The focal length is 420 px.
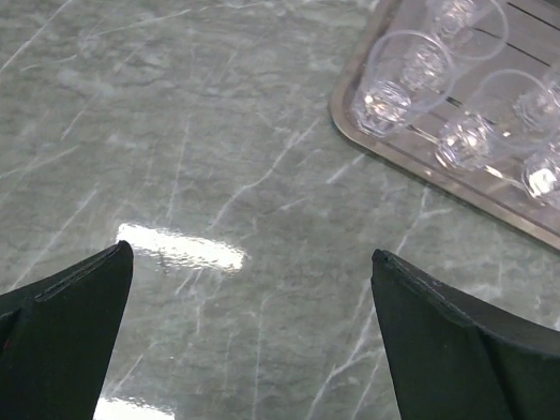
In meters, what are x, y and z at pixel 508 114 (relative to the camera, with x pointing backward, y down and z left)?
(-0.386, -0.088, -0.209)

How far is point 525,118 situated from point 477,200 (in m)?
0.100

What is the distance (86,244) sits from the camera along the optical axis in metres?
0.314

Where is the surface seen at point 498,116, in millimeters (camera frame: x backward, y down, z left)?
(-385, -85, -199)

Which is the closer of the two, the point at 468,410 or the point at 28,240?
the point at 468,410

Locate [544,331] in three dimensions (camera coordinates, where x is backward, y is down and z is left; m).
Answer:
(-0.080, 0.023, -0.050)

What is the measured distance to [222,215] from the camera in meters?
0.332

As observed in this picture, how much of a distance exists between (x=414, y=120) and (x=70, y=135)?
292mm

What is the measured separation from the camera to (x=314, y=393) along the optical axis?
12.32 inches

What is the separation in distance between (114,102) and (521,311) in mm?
378

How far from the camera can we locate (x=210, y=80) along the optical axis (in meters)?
0.356

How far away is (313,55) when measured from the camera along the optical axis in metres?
0.375

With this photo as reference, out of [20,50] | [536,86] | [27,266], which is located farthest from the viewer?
[536,86]

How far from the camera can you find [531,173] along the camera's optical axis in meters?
0.376

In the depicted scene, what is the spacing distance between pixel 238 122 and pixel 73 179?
13.9cm

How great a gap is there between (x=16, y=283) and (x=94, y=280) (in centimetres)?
23.5

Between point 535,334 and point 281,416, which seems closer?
point 535,334

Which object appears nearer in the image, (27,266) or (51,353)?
(51,353)

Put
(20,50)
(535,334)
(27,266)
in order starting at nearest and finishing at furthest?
(535,334) < (27,266) < (20,50)

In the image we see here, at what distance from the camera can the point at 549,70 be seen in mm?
401

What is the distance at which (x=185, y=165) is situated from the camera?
337 millimetres

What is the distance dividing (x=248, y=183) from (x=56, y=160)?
0.154 meters

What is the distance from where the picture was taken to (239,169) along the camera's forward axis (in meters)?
0.343
